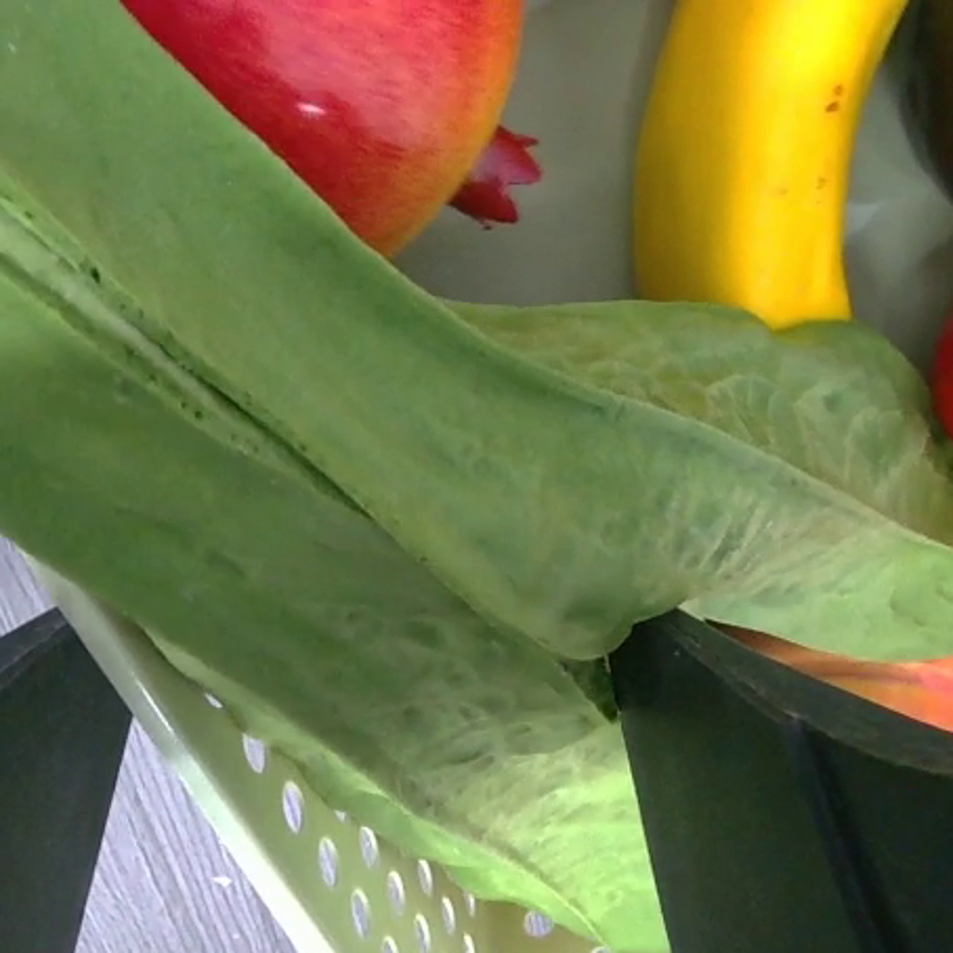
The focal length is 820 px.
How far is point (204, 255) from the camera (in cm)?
8.5
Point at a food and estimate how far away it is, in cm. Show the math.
Pixel: (760, 85)
Edges: (644, 128), (848, 165)
Size in the image = √((848 - 644)² + (165 - 128)²) = 207 px
True size ≈ 3.3 cm
Distance from the camera = focal length × true size / size in the image = 820 × 3.3 / 207 = 13.1 cm
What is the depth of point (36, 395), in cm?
8.4
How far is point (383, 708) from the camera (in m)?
0.118
